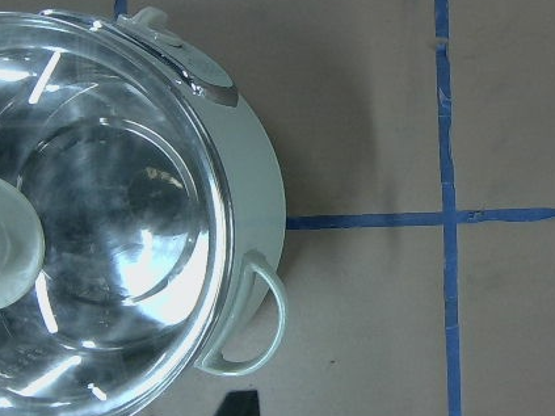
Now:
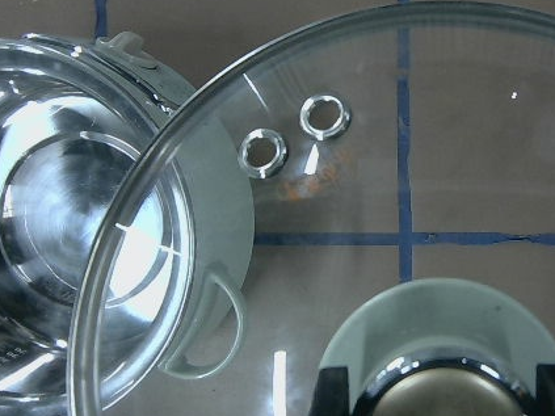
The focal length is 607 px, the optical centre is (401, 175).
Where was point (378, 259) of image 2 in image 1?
[420, 240]
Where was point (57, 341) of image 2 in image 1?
[83, 342]
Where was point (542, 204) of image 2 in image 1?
out of view
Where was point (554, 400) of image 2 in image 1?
on the gripper
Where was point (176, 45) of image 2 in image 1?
[200, 21]
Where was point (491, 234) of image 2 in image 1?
[540, 209]
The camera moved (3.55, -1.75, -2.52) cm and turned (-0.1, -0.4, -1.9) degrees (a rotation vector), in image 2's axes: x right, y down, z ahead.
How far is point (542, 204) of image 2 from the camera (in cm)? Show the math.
Same point in image 1: out of view, so can't triangulate
Depth ~ 47.2 cm
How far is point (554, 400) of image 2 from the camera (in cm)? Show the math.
Same point in image 1: it moves with the camera, so can't triangulate
Depth ~ 13.5 cm
